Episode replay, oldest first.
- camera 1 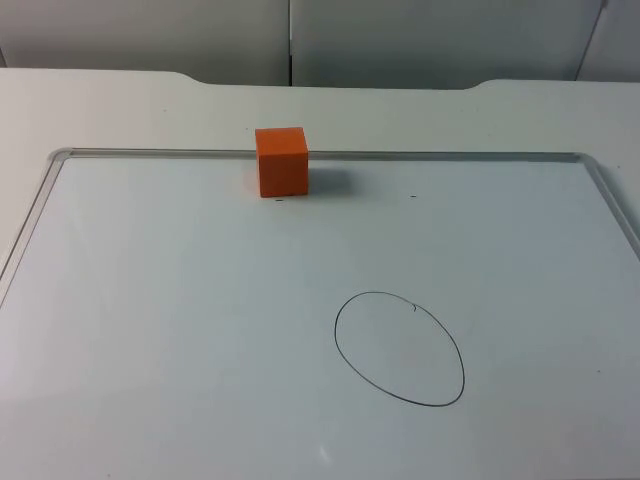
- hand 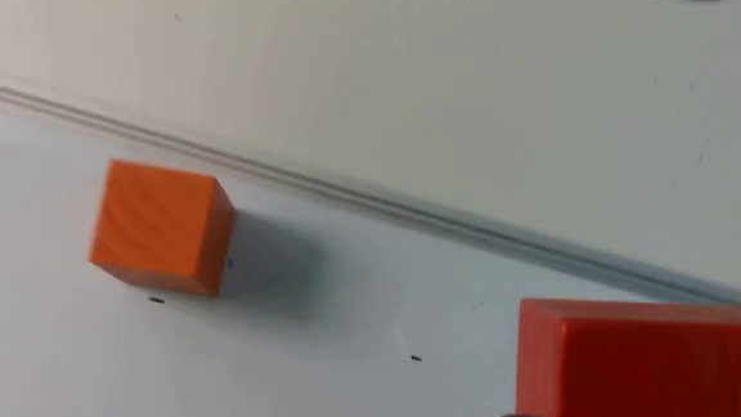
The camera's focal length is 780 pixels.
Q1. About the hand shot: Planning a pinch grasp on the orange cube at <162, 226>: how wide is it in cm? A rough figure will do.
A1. That'd be about 7 cm.

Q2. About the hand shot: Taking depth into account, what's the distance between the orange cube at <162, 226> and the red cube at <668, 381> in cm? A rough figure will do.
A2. It's about 30 cm.

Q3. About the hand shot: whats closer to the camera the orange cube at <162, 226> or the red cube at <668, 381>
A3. The red cube, I think.

